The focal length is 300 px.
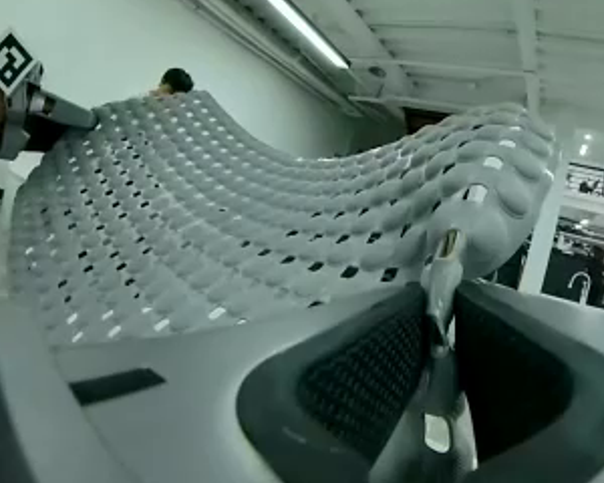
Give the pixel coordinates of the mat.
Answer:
(256,194)

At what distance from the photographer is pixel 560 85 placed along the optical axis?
1.810 m

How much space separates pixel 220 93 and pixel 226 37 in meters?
0.668

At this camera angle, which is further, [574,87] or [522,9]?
[574,87]

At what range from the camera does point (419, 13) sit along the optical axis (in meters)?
1.891

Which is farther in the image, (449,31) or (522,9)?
(449,31)

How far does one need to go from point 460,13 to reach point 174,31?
295.4cm

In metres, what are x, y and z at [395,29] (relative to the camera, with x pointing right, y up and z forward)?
(0.740, 1.978, 2.321)

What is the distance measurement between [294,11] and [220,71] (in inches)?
60.78

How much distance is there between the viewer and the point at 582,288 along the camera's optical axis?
7.024ft

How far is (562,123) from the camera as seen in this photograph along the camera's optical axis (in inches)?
83.57

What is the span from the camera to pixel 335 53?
2.666 meters

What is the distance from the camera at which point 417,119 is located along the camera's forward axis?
388.5 cm

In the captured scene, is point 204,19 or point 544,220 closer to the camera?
point 544,220

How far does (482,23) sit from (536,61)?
0.559 m

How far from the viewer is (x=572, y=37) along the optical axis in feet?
3.915

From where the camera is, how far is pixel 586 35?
1088 mm

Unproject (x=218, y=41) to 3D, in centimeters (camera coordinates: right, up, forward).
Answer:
(-115.2, 216.9, 324.6)
